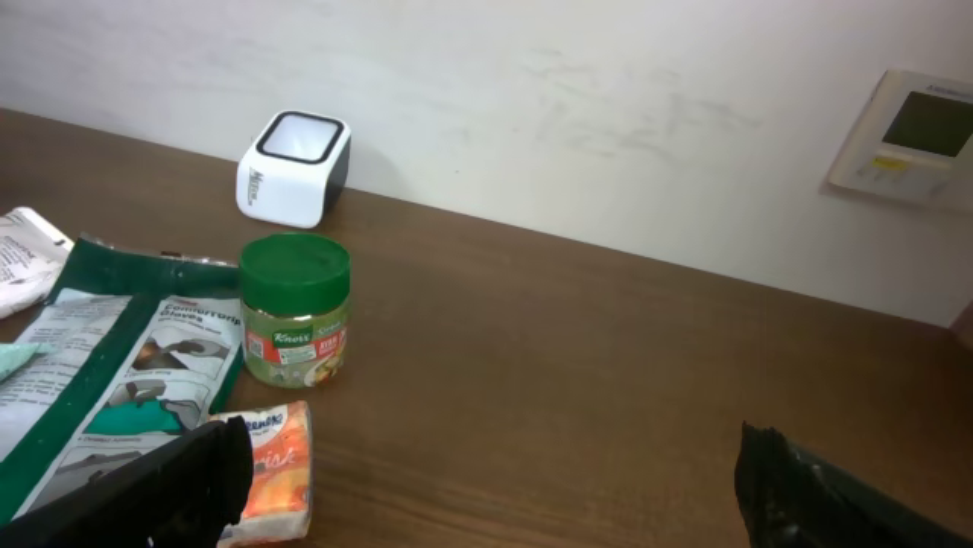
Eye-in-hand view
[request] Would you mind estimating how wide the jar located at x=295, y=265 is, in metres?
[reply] 0.061 metres
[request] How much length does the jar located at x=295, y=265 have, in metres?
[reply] 0.100 metres
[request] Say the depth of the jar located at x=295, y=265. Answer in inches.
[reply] 11.9 inches
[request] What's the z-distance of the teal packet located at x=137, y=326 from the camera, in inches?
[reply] 12.7 inches
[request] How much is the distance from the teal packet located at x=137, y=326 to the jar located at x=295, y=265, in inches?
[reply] 4.8 inches
